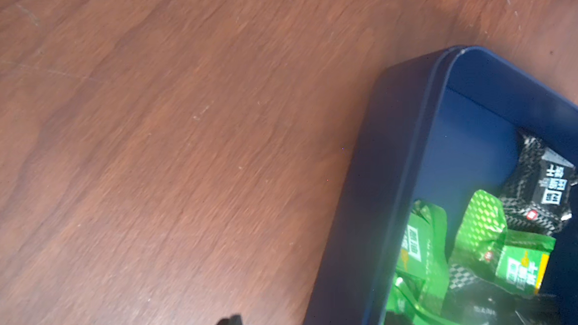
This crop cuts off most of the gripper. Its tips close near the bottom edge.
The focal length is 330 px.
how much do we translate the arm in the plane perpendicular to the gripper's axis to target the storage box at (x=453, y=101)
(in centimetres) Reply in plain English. 9.3cm right and 0.4cm up, then it's aligned.
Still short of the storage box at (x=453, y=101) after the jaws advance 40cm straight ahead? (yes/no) No.
